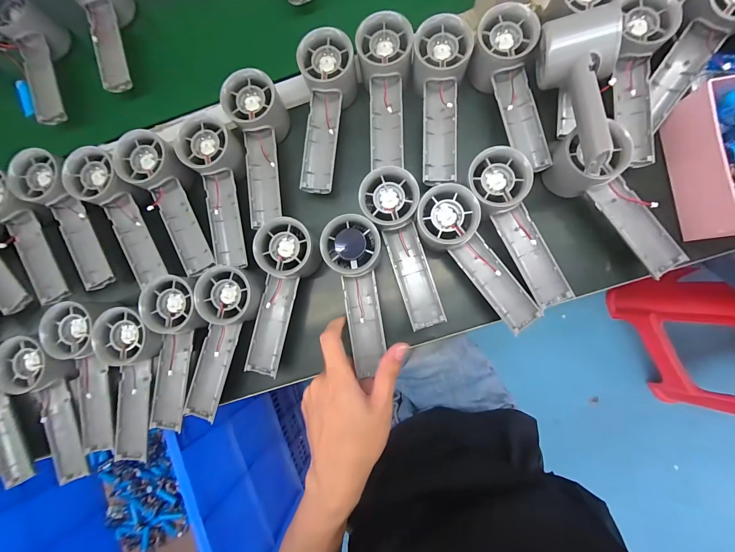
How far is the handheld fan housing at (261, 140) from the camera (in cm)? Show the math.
Endpoints: (244, 68), (280, 216)
Physical size ≈ 16.8 cm
Apparent size = √((280 − 244)² + (216 − 68)²) = 152 px
Focal length ≈ 320 px
Distance from the camera = focal length × physical size / apparent size = 320 × 16.8 / 152 = 35.4 cm
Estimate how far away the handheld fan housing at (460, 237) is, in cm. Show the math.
Endpoints: (428, 190), (528, 324)
Physical size ≈ 16.5 cm
Apparent size = √((528 − 428)² + (324 − 190)²) = 167 px
Distance from the camera = focal length × physical size / apparent size = 320 × 16.5 / 167 = 31.6 cm
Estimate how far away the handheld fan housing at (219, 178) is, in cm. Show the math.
Endpoints: (191, 116), (247, 266)
Physical size ≈ 17.0 cm
Apparent size = √((247 − 191)² + (266 − 116)²) = 160 px
Distance from the camera = focal length × physical size / apparent size = 320 × 17.0 / 160 = 34.0 cm
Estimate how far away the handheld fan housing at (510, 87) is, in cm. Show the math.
Endpoints: (520, 3), (534, 171)
Physical size ≈ 17.9 cm
Apparent size = √((534 − 520)² + (171 − 3)²) = 169 px
Distance from the camera = focal length × physical size / apparent size = 320 × 17.9 / 169 = 33.9 cm
